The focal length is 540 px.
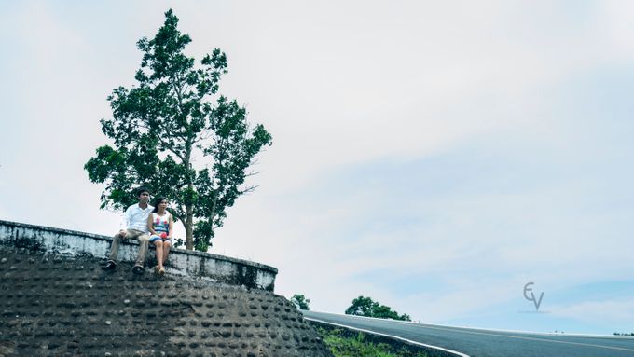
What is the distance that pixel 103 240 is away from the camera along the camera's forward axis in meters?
10.6

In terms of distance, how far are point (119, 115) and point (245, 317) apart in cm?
1235

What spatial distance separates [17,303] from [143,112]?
1173 centimetres

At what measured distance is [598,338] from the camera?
58.7 ft

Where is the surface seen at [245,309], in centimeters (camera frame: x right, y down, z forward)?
(-140, 259, 1064)

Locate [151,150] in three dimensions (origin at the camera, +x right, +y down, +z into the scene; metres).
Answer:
(-5.99, -1.01, 19.59)

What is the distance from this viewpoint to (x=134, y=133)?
66.1 ft

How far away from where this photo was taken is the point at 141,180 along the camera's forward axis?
64.4 ft

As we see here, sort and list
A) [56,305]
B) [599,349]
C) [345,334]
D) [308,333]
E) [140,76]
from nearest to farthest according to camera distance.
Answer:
[56,305], [308,333], [599,349], [345,334], [140,76]

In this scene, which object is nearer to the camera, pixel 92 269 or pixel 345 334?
pixel 92 269

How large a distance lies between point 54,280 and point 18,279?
2.00 ft

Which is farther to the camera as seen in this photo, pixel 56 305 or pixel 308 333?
pixel 308 333

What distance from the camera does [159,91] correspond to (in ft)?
66.8

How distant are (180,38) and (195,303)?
13.7 metres

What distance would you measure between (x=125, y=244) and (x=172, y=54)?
12144 mm

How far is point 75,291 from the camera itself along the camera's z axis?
973cm

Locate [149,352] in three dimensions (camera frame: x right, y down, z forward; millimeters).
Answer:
(-2765, 2880, 8938)

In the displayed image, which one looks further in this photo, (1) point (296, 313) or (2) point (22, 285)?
(1) point (296, 313)

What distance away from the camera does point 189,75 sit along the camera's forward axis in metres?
21.0

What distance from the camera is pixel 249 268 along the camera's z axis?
11.6m

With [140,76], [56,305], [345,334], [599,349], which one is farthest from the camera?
[140,76]

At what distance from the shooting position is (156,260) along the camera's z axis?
1062 centimetres

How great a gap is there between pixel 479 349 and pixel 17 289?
1110 cm
